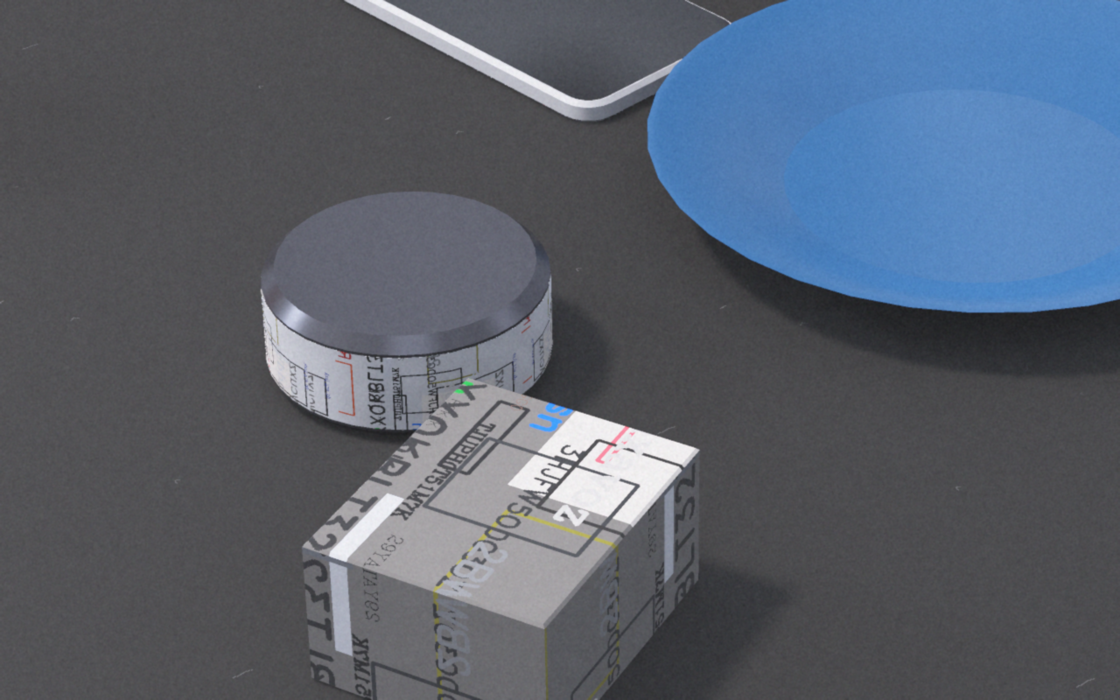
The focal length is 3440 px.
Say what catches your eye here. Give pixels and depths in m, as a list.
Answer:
- can (404, 308): 0.986 m

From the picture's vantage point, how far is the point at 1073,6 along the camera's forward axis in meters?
1.155

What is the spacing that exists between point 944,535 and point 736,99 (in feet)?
0.725

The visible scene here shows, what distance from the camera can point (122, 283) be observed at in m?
1.063

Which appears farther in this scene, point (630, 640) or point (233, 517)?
point (233, 517)

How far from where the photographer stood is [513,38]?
45.96 inches

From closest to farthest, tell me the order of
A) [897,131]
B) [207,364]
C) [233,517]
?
[233,517] → [207,364] → [897,131]

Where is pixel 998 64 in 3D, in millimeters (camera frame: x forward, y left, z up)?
(1148, -147, 95)

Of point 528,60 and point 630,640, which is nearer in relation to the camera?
point 630,640

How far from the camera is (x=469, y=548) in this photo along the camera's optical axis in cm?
87.7

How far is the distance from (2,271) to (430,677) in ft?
0.847

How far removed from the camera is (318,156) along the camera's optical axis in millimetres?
1123

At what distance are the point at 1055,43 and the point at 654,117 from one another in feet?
0.487

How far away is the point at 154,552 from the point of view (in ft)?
3.121

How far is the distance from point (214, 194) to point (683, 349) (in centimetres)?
17.4

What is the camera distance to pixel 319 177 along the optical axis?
1.112m

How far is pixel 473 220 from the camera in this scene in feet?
3.360

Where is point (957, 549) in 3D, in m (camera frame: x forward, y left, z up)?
(0.947, -0.110, -0.055)
